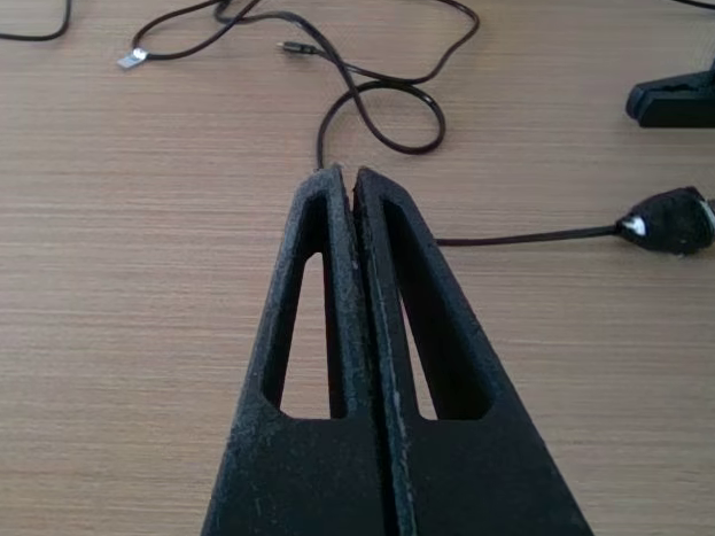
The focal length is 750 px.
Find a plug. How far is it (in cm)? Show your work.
Position in the image: (675, 224)
Edges: (653, 196), (696, 252)
Span in the image = √((696 - 653)² + (252 - 196)²) = 71 px
Actual span ≈ 3.3 cm
Distance = focal length × actual span / span in the image = 750 × 3.3 / 71 = 34.9 cm
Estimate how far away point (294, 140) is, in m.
0.411
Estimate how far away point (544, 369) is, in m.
0.315
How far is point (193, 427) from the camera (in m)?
0.296
